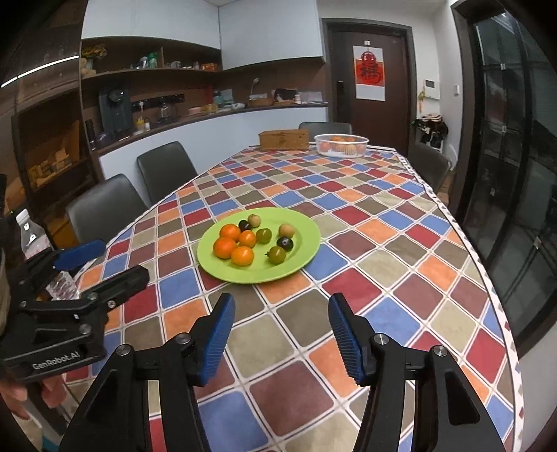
The z-distance from the camera to the surface at (279, 112) is 1855 millimetres.
The surface at (398, 285) appears at a camera distance of 287 millimetres.
The distance between the lens and the surface at (302, 232) is 395 millimetres.
The distance from the surface at (326, 79) to the surface at (253, 250) is 2216 millimetres.
Relative to the camera, the surface at (326, 79) is deeper than the surface at (288, 398) by 1557 millimetres.
In this photo, of the surface at (219, 151) and the surface at (253, 250), the one closer to the camera is the surface at (253, 250).
Going straight from the surface at (219, 151) to the surface at (398, 285) covers 1827 millimetres.
